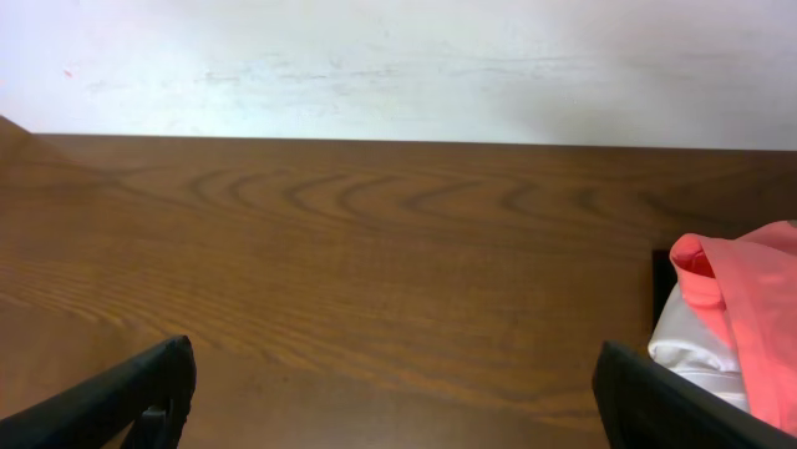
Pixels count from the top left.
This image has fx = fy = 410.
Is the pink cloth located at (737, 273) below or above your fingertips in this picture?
above
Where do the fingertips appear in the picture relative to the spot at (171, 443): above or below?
above
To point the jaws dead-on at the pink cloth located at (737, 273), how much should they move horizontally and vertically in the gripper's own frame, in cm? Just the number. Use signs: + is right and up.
[26.5, -9.4]
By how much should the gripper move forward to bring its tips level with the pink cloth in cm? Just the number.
19.6
